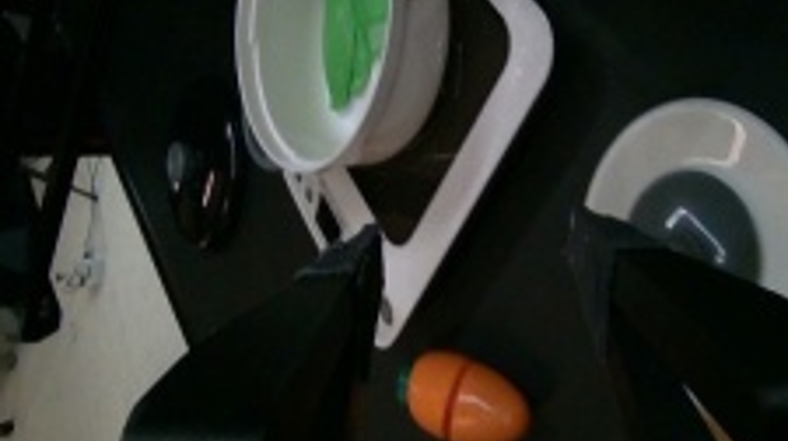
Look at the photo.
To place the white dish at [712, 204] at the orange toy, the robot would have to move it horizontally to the left in the image.
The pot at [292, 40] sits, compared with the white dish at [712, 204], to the left in the photo.
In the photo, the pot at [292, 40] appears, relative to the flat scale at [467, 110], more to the left.
